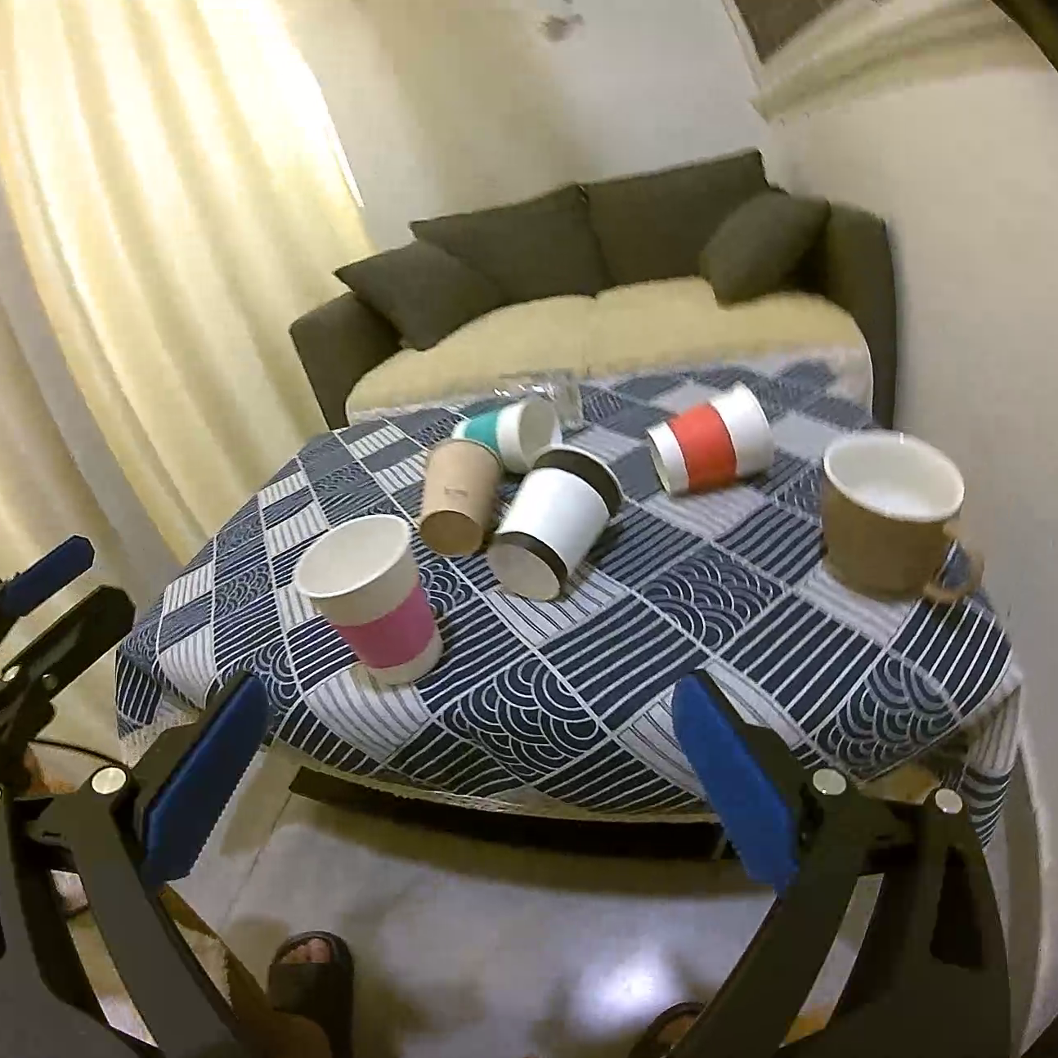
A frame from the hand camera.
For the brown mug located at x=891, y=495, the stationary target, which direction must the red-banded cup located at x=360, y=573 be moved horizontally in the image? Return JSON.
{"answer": "right"}
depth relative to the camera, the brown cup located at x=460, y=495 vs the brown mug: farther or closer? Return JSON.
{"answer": "farther"}
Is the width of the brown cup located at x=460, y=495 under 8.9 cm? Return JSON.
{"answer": true}
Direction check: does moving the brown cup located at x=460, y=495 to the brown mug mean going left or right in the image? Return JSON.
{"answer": "right"}
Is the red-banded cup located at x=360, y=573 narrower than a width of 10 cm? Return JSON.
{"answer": true}
